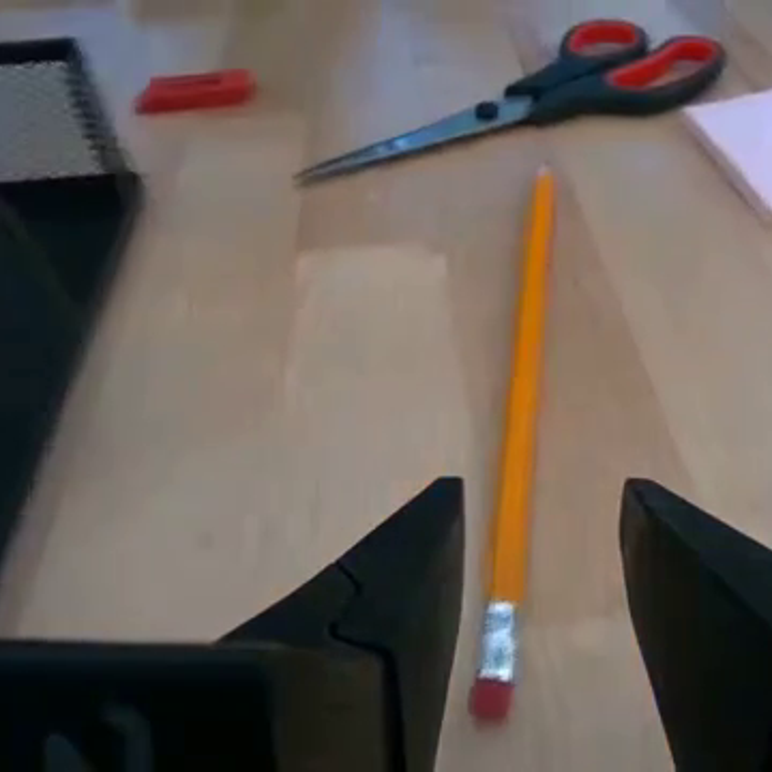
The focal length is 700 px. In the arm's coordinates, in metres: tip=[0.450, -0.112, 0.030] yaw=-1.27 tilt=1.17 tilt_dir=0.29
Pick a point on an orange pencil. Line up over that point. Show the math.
Orange pencil: pixel (520, 429)
Where the gripper would land: (518, 622)
Gap right in the picture: about 0.003 m
Gap up in the picture: about 0.047 m
Picture right, in the arm's axes = (cos(yaw), sin(yaw)) = (cos(-1.27), sin(-1.27)) = (0.296, -0.955)
Picture up, in the arm's axes = (-sin(yaw), cos(yaw)) = (0.955, 0.296)
Move = gap right * picture right + gap up * picture up = 0.003 * (0.296, -0.955) + 0.047 * (0.955, 0.296) = (0.046, 0.011) m
Target = tip + move = (0.450, -0.112) + (0.046, 0.011) = (0.496, -0.101) m
Distance to move = sqrt(0.046^2 + 0.011^2) = 0.047 m
Lined up before moving (within 0.02 m)? 0.047 >= 0.02, so no
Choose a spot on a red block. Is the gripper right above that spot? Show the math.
Red block: pixel (194, 91)
Where the gripper would land: (518, 622)
Gap right in the picture: about -0.124 m
Gap up in the picture: about 0.232 m
Picture right, in the arm's axes = (cos(yaw), sin(yaw)) = (cos(-1.27), sin(-1.27)) = (0.296, -0.955)
Picture up, in the arm's axes = (-sin(yaw), cos(yaw)) = (0.955, 0.296)
Move = gap right * picture right + gap up * picture up = -0.124 * (0.296, -0.955) + 0.232 * (0.955, 0.296) = (0.185, 0.187) m
Target = tip + move = (0.450, -0.112) + (0.185, 0.187) = (0.635, 0.075) m
Distance to move = sqrt(0.185^2 + 0.187^2) = 0.263 m
Lined up (within 0.02 m)? 0.263 >= 0.02, so no
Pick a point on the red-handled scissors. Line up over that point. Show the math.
Red-handled scissors: pixel (522, 86)
Where the gripper would land: (518, 622)
Gap right in the picture: about 0.014 m
Gap up in the picture: about 0.223 m
Picture right, in the arm's axes = (cos(yaw), sin(yaw)) = (cos(-1.27), sin(-1.27)) = (0.296, -0.955)
Picture up, in the arm's axes = (-sin(yaw), cos(yaw)) = (0.955, 0.296)
Move = gap right * picture right + gap up * picture up = 0.014 * (0.296, -0.955) + 0.223 * (0.955, 0.296) = (0.217, 0.053) m
Target = tip + move = (0.450, -0.112) + (0.217, 0.053) = (0.667, -0.059) m
Distance to move = sqrt(0.217^2 + 0.053^2) = 0.223 m
Lined up before moving (within 0.02 m)? 0.223 >= 0.02, so no
